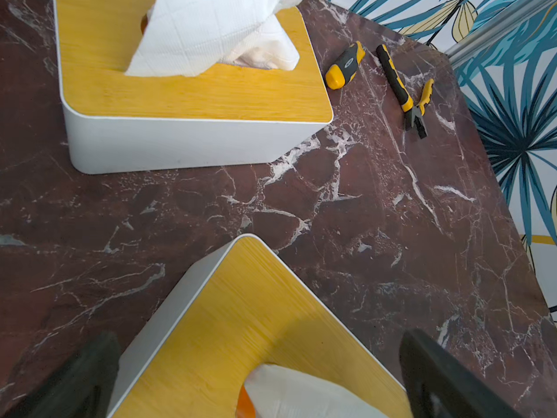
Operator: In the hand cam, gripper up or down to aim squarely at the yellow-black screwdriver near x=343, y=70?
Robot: up
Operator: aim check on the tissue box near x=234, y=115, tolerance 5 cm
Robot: yep
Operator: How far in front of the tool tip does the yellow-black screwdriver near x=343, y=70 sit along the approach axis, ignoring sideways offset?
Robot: ~39.6 cm
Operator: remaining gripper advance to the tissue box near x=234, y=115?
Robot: ~14.8 cm
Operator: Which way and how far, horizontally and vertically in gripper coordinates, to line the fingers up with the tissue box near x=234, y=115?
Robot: 1.8 cm left, 2.6 cm up
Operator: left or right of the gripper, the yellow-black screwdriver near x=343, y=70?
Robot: right
